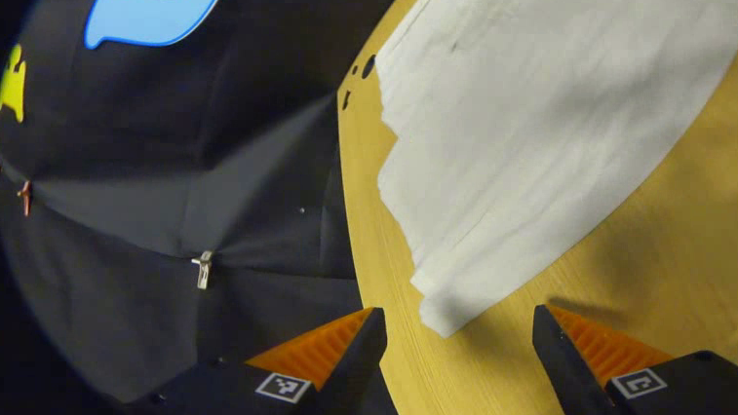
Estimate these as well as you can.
(1) Now find how far pixel (220, 212) is from pixel (376, 36). (Unit: m) No need to be exact.
Solution: 0.57 m.
(2) how far apart pixel (291, 169) and pixel (314, 346)
(Unit: m) No need to be exact.
Solution: 0.66 m.
(3) How far from pixel (645, 361) is pixel (248, 197)? (Unit: m) No need to be exact.
Solution: 0.76 m.
(4) Is pixel (248, 197) or is pixel (314, 346) the farther one from the camera?
Solution: Pixel (248, 197).
(5) Distance of pixel (220, 212) from the lens? (Unit: m) No need to be exact.
Solution: 0.70 m.
(6) How far is pixel (242, 311) from me, looking through this camera? (Unit: m) No need to be exact.
Solution: 0.64 m.
(7) Less than 0.3 m between the lens and pixel (376, 36)?
Solution: No.
(8) Need depth of pixel (291, 169) from the camera. (Unit: m) No need to be exact.
Solution: 0.74 m.
